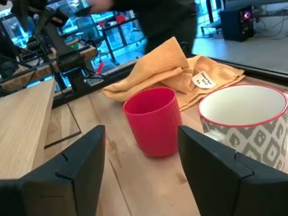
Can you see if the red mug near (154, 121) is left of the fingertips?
nope
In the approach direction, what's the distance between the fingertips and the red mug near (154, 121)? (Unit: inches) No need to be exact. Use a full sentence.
Measured along the approach axis, the fingertips are short of the red mug near (154, 121) by 7 inches.
